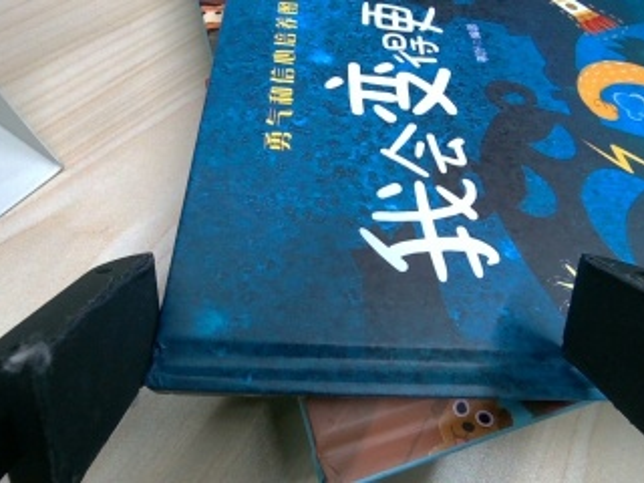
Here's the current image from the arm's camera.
Distance of point (286, 91) from the lens? Report lengths in cm. Reply in plain English. Approximately 12.6 centimetres.
Distance of point (302, 463) from the lens? Report lengths in cm. Reply in plain English. Point (302, 463) sits about 11.7 centimetres away.
Which is further off, point (25, 37) or point (85, 312)? Reply in plain English. Point (25, 37) is further away.
Is point (614, 355) more than 20 centimetres from where the picture was taken? no
the depth at point (117, 461)? Report lengths in cm. Reply in plain English. Looks like 11.1 centimetres.
